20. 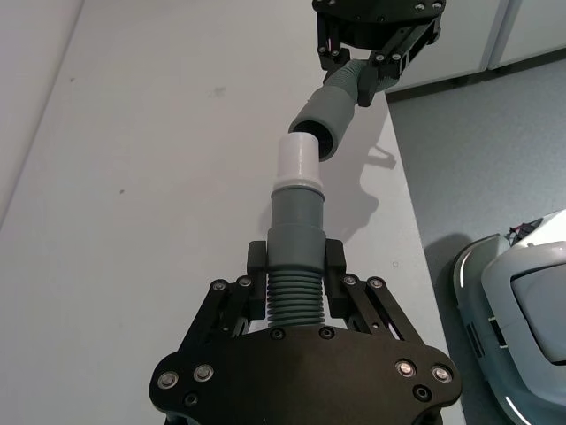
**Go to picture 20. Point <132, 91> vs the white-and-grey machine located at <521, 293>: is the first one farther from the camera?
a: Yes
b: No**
b

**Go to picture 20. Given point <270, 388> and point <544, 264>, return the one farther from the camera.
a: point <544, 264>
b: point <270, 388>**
a

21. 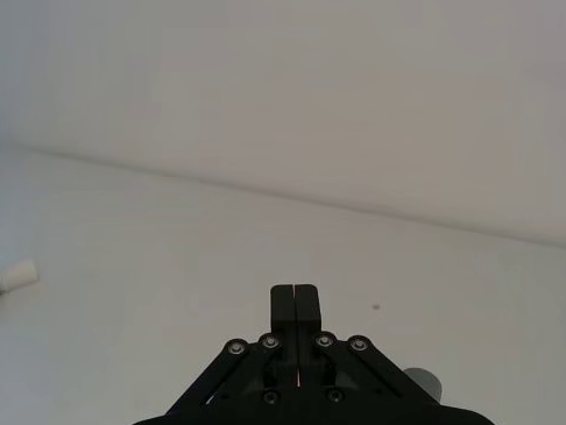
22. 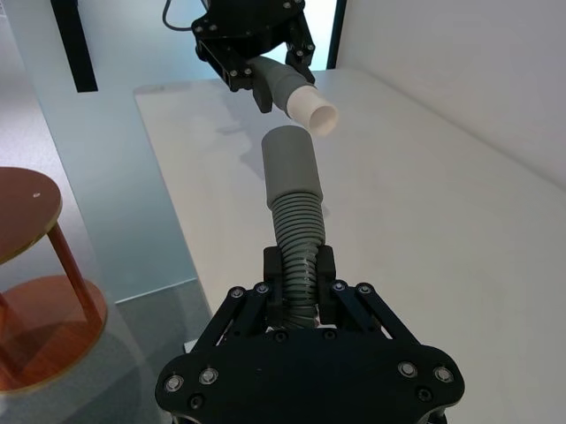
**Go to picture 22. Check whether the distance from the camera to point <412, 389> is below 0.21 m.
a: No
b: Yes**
b

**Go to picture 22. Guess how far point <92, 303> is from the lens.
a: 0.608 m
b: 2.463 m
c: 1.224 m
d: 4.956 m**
c

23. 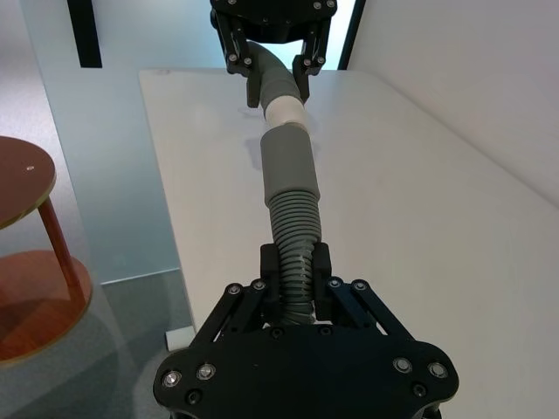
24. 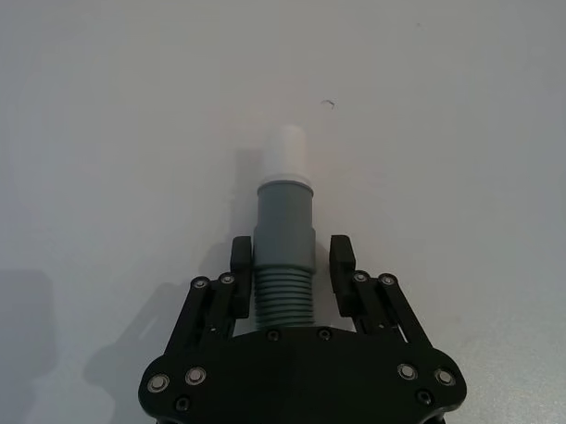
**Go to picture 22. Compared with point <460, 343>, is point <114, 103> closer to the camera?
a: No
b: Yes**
a

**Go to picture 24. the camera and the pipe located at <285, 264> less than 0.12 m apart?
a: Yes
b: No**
b

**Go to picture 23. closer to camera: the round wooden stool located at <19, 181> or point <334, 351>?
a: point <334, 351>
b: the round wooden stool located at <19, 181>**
a

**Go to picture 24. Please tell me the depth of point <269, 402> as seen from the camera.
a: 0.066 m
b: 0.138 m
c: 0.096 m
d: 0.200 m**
c

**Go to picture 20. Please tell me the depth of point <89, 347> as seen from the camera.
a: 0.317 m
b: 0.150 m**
a

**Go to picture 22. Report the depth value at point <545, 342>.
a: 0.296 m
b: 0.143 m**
a

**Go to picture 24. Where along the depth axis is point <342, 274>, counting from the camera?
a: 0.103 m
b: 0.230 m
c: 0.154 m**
c

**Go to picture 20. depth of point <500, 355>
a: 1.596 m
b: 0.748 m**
b

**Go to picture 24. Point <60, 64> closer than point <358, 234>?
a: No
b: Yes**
a

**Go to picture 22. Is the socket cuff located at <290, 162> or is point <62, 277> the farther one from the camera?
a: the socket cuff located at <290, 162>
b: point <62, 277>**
b

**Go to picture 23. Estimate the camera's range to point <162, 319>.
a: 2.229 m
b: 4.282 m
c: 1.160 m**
c

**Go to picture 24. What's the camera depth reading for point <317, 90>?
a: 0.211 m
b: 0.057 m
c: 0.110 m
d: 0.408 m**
a

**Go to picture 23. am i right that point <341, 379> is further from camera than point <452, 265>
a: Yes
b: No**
b

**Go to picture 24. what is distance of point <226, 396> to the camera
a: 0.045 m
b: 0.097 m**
b

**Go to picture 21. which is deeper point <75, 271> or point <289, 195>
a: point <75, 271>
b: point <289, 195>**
b

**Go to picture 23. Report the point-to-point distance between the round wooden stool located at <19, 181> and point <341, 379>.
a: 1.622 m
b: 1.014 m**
b

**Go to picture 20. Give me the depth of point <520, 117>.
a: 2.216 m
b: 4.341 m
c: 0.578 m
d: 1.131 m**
d

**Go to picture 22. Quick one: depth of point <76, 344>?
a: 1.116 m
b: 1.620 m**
a

